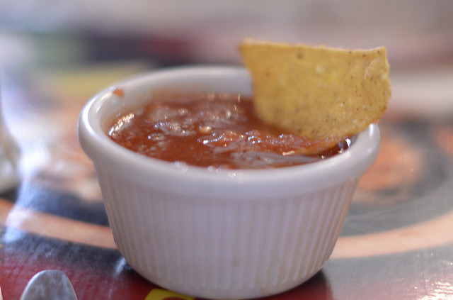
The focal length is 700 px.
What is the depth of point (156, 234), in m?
0.164
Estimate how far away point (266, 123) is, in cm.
20.0
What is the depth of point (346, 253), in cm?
19.1
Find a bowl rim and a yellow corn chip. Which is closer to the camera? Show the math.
Bowl rim: pixel (216, 178), depth ≈ 15.3 cm
Yellow corn chip: pixel (317, 86), depth ≈ 18.7 cm
Depths: 15.3 < 18.7
Closer: bowl rim
